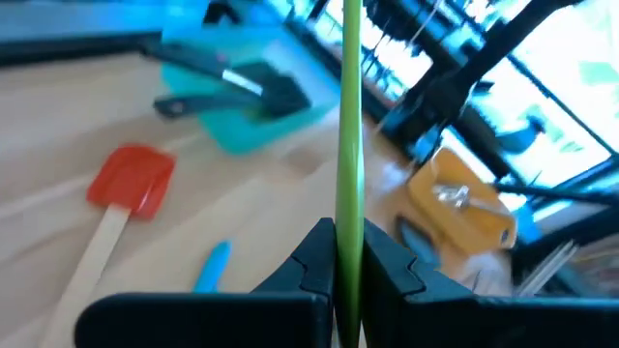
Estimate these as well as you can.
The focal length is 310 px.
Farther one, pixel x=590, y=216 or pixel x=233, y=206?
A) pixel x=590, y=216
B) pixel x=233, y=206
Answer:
A) pixel x=590, y=216
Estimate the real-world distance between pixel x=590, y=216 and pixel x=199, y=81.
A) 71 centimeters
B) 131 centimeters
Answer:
A) 71 centimeters
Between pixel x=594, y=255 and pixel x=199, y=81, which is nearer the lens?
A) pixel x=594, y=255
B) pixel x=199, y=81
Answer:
B) pixel x=199, y=81
